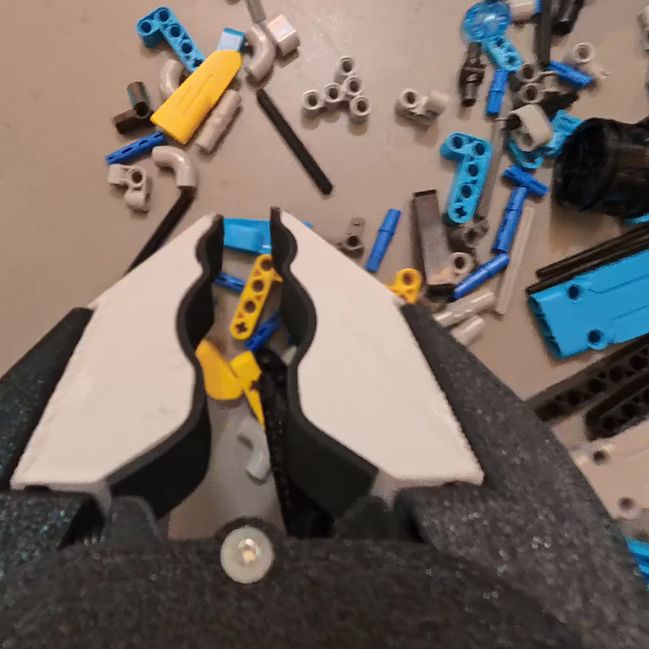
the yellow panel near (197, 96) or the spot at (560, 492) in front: spot at (560, 492)
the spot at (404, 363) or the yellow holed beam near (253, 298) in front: spot at (404, 363)
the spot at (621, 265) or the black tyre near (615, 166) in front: black tyre near (615, 166)
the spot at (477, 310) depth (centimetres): 17
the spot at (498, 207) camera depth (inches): 7
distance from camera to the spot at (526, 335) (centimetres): 18
